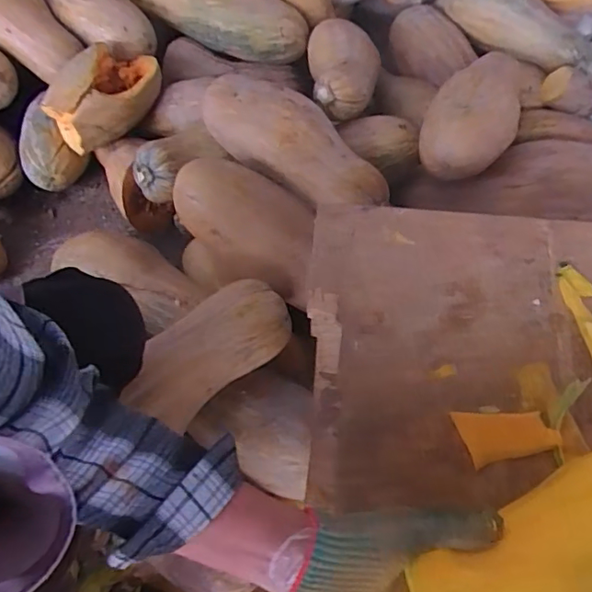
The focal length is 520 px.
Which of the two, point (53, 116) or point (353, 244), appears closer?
point (353, 244)

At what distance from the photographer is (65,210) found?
101.3 centimetres

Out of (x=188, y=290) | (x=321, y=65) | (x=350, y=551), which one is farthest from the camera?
(x=321, y=65)

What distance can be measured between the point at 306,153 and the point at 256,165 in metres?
0.085

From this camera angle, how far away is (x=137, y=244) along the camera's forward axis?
32.20 inches

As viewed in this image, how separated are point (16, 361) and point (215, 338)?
333 mm

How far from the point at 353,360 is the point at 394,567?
0.596ft

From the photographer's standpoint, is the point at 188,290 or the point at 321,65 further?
the point at 321,65

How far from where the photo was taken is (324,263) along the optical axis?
1.695 ft

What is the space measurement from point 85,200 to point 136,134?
7.00 inches

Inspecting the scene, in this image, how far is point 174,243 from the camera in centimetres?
95.9

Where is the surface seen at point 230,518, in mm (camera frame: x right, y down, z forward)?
(-44, 149, 351)

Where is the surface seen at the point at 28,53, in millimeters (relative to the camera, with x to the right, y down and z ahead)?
(-480, -434, 939)

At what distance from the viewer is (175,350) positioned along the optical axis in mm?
613

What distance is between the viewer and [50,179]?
0.950 metres

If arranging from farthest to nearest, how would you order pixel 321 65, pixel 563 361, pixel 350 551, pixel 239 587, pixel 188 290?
1. pixel 321 65
2. pixel 188 290
3. pixel 239 587
4. pixel 563 361
5. pixel 350 551

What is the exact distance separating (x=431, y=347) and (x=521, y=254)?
13.6 centimetres

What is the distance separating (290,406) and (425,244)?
0.266 m

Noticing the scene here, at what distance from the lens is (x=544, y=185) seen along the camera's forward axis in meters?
0.782

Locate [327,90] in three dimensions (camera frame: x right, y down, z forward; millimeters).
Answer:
(47, -305, 777)

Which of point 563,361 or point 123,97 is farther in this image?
point 123,97

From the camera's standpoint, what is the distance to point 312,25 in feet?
3.337

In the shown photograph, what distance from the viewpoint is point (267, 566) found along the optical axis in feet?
1.135
